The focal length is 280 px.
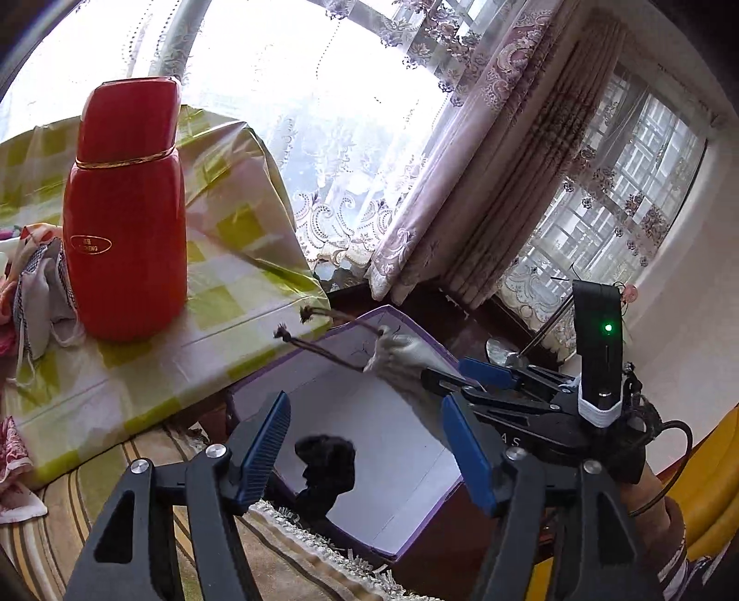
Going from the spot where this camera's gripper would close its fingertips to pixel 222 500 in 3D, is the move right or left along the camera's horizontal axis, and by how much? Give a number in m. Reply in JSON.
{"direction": "left", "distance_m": 0.037}

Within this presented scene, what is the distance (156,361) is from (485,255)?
1676mm

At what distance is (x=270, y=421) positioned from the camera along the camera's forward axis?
0.310 feet

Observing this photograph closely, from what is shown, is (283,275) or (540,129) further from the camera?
(540,129)

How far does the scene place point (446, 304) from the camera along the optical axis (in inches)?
72.98

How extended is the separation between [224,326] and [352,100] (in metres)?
0.795

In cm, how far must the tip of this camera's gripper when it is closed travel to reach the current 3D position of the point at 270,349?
17.6

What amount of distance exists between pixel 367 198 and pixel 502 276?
1.018 m

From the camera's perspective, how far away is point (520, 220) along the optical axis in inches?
52.92

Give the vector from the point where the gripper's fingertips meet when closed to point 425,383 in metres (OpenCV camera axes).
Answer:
(0.045, 0.013, 0.071)

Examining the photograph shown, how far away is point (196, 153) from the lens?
33.7 cm

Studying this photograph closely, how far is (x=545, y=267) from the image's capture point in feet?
5.196

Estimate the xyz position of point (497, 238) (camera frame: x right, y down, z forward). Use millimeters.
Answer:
(764, -463, 1468)

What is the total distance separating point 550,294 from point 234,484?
2.030 m

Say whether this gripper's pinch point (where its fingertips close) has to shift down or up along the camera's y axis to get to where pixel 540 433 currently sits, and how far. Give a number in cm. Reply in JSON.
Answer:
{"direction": "down", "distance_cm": 2.3}

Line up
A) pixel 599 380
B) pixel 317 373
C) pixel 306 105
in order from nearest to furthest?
pixel 599 380
pixel 317 373
pixel 306 105

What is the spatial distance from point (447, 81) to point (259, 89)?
72.0 cm

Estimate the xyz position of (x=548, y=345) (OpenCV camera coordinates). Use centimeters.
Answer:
(130.0, 18.9, 171.1)

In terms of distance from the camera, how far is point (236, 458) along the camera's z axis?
7.4 cm

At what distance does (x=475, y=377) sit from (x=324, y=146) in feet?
2.751

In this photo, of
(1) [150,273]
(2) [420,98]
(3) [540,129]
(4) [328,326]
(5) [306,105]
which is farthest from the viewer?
(3) [540,129]

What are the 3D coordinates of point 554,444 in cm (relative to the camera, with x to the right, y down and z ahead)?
(9.4, 6.2, 10.8)

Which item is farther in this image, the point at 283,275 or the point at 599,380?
the point at 283,275

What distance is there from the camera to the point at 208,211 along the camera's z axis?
34.8 cm

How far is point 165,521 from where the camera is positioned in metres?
0.053

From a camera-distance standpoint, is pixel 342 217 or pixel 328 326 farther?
pixel 342 217

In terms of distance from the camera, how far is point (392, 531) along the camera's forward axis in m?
0.296
